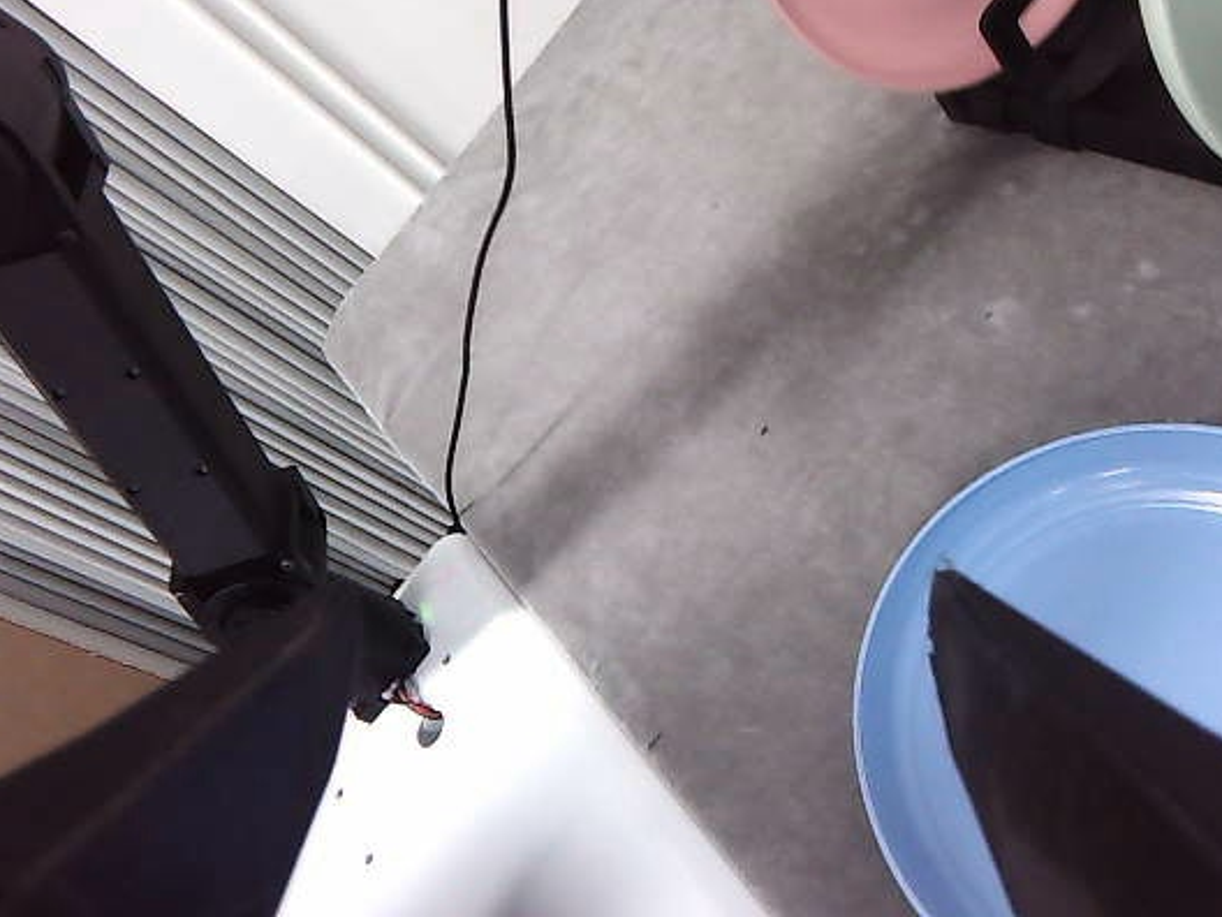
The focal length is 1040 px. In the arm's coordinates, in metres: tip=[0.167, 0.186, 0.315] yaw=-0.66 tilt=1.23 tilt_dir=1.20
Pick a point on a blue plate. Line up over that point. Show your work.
Blue plate: at (1190, 552)
Spot straight below the gripper: below the picture
Gap right in the picture ≈ 0.025 m
Gap up in the picture ≈ 0.140 m
Picture right, in the arm's axes = (cos(yaw), sin(yaw)) = (cos(-0.66), sin(-0.66)) = (0.790, -0.613)
Picture up, in the arm's axes = (-sin(yaw), cos(yaw)) = (0.613, 0.790)
Move = gap right × picture right + gap up × picture up = 0.025 × (0.790, -0.613) + 0.140 × (0.613, 0.790) = (0.106, 0.095) m
New position = tip + move = (0.167, 0.186) + (0.106, 0.095) = (0.273, 0.281) m
Length of the move = √(0.106² + 0.095²) = 0.142 m
Lined up to begin with (within 0.02 m)? 0.142 ≥ 0.02, so no
